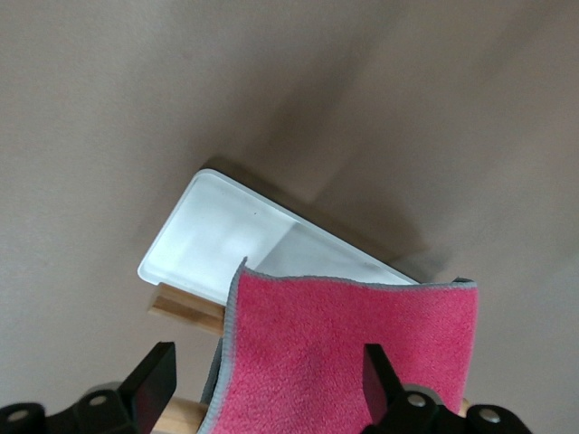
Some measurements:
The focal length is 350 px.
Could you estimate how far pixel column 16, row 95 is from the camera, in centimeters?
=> approximately 19.8 centimeters
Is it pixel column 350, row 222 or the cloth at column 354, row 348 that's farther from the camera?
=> pixel column 350, row 222
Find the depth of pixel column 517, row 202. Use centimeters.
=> approximately 29.0 centimeters
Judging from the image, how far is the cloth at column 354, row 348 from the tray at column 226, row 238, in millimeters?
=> approximately 123 millimeters
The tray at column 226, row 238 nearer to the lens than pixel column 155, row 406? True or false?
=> false
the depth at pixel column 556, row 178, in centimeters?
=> approximately 28.3 centimeters
